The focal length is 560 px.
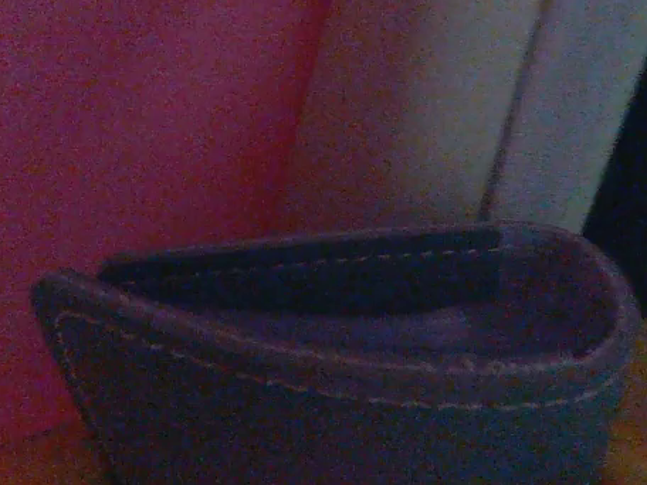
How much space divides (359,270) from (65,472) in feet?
0.161

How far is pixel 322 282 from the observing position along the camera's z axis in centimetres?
8.6

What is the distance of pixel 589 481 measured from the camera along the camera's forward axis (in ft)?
0.218

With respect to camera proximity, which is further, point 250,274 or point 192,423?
point 250,274

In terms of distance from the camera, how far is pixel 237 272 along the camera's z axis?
0.085m

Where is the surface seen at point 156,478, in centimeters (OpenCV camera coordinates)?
(-2.1, 3.0, 7.0)

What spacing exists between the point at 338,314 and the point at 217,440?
0.101 feet

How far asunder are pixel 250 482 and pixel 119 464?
2.2 centimetres

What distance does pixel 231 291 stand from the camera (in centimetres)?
8.6

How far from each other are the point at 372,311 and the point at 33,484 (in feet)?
0.168

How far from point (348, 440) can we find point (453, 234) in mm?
41

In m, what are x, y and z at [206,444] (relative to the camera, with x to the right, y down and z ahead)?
(-0.013, 0.023, 0.064)

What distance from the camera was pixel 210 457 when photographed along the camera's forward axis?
64 millimetres

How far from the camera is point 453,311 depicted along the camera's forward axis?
0.293 ft

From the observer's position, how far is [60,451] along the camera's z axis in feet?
0.250

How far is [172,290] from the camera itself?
0.084 meters

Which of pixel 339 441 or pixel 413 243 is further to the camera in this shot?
pixel 413 243

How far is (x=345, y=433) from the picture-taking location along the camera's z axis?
57mm

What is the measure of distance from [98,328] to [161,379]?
0.033 feet

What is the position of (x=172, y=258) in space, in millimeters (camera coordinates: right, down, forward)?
(-23, 2, 84)
